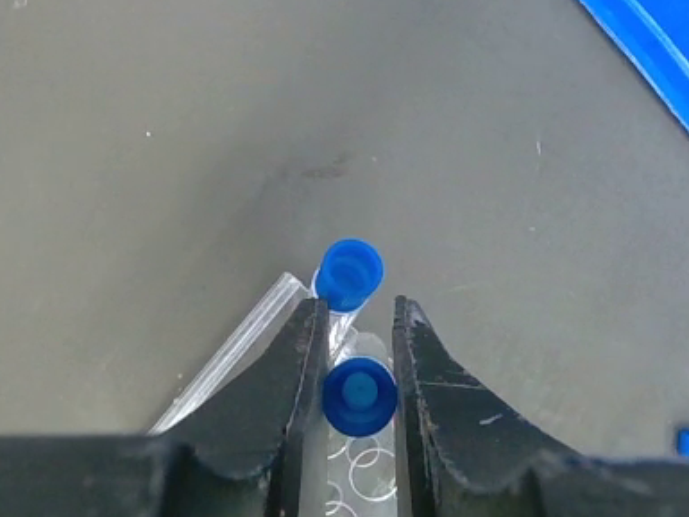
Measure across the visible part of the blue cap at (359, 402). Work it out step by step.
Real size ≈ 1.3 cm
Edge pixels: (359, 356), (359, 435)
Size in pixels = 435 − 356 = 79 px
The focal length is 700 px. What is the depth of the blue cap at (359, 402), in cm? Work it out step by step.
Depth = focal length × real size ÷ size in pixels = 700 × 1.3 ÷ 79 = 11.5 cm
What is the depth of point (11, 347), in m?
0.216
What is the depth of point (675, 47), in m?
0.227
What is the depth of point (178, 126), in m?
0.227
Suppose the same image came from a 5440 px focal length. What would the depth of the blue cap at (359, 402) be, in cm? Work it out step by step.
Depth = focal length × real size ÷ size in pixels = 5440 × 1.3 ÷ 79 = 89.5 cm
